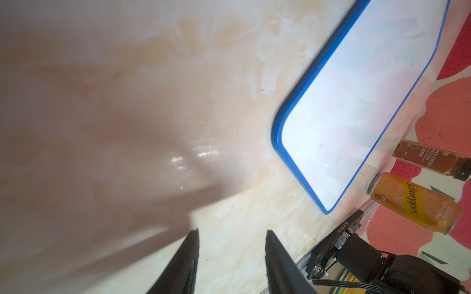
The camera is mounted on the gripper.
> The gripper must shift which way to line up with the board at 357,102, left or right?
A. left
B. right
B
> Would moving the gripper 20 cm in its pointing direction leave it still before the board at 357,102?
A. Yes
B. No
B
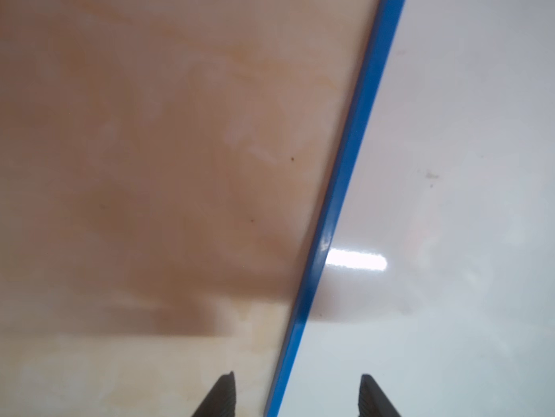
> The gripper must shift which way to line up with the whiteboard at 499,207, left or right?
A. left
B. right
B
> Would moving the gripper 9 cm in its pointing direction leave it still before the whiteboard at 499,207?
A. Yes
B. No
B
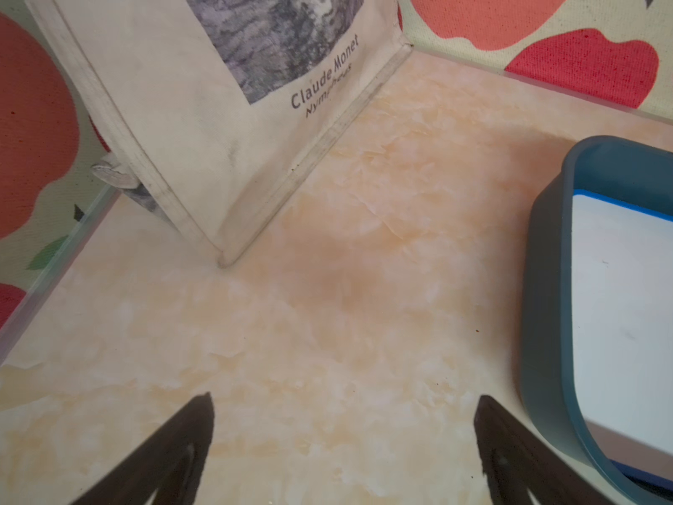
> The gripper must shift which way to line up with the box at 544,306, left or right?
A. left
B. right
B
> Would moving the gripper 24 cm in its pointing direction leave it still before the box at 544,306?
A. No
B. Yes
A
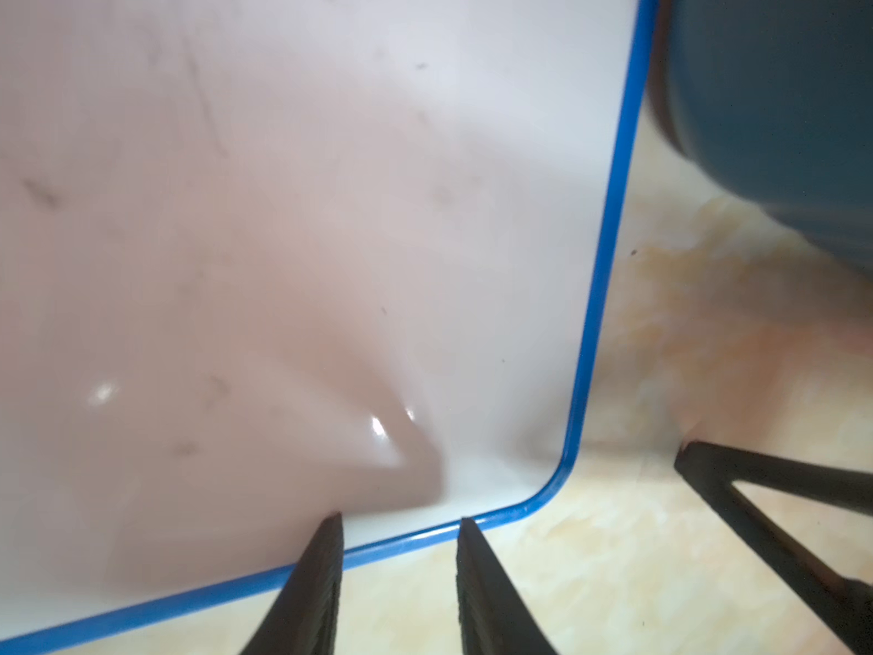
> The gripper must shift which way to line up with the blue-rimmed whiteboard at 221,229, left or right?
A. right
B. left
B
